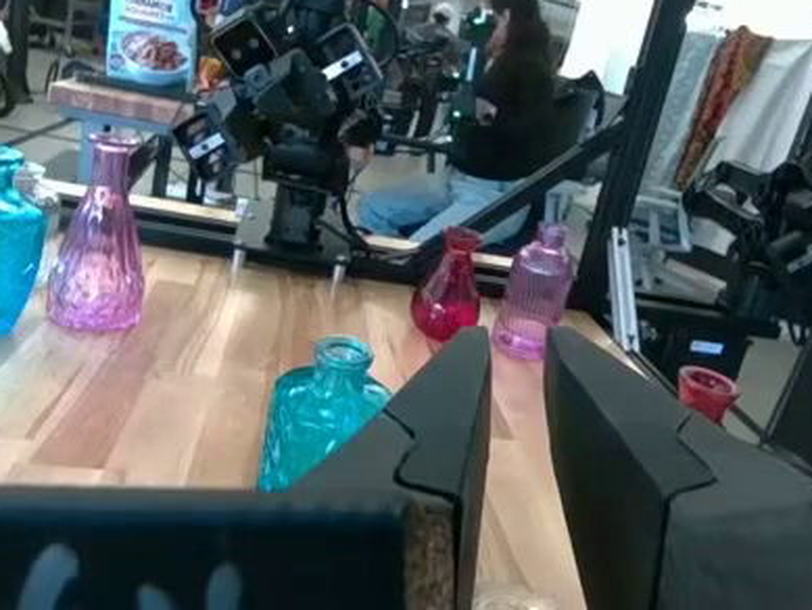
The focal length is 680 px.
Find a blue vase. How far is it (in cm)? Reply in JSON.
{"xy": [326, 402], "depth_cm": 33.2}
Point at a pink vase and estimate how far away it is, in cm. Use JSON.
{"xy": [94, 293], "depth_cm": 50.9}
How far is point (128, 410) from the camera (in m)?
0.431
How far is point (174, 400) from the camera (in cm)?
45.2
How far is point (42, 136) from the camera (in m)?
4.311
